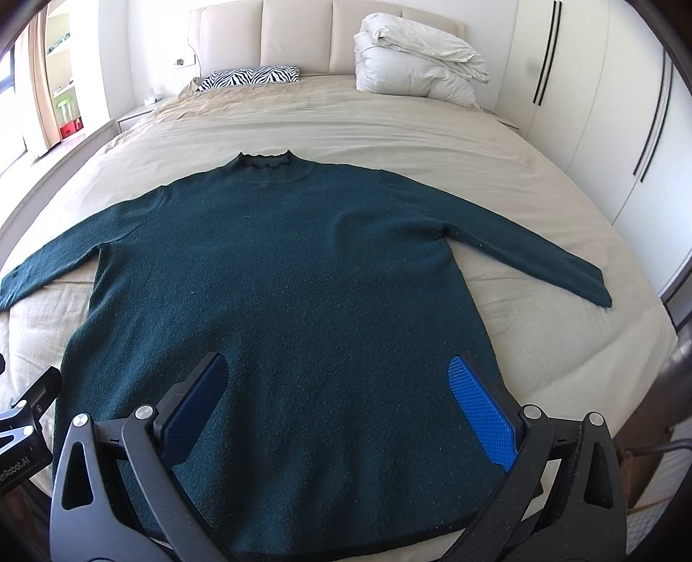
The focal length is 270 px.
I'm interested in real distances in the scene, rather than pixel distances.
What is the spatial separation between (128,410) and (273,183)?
37.4 centimetres

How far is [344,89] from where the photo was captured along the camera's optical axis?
1082 millimetres

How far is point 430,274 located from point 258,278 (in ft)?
0.631

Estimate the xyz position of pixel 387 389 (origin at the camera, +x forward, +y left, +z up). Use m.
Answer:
(0.212, -0.040, -0.095)

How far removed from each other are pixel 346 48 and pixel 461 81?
808 millimetres

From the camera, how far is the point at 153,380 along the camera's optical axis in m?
0.187

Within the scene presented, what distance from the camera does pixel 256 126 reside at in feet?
2.059

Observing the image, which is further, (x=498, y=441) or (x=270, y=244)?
(x=270, y=244)

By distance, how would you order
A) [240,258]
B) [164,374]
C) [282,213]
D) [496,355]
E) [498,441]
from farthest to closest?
[282,213], [240,258], [496,355], [164,374], [498,441]

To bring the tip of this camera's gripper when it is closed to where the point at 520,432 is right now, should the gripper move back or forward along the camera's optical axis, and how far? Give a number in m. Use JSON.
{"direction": "back", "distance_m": 0.077}

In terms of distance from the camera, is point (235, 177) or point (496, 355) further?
point (235, 177)

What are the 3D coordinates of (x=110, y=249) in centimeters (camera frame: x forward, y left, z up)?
(27.3, 32.2, 4.0)

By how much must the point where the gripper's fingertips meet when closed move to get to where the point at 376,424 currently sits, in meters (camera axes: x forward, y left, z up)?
(0.063, -0.028, -0.081)

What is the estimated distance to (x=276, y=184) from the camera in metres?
0.406

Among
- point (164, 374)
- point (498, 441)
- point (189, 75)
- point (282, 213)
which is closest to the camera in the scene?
point (498, 441)

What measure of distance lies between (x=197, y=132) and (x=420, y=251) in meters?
0.696

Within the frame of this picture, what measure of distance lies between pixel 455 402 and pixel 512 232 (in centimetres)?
30.6

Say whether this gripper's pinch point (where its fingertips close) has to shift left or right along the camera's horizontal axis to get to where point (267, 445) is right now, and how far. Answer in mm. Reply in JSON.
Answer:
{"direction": "left", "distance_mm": 57}

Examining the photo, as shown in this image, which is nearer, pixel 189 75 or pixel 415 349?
pixel 415 349

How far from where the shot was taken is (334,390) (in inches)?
8.24

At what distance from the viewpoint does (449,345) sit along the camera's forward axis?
244mm

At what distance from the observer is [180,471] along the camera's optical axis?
0.471 feet

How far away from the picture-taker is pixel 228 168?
42.9 cm

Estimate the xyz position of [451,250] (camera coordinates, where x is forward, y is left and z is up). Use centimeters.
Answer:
(34.0, -14.9, 3.7)

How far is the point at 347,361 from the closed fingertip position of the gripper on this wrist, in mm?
105

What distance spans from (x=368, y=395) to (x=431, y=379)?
0.060 m

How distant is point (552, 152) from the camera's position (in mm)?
1292
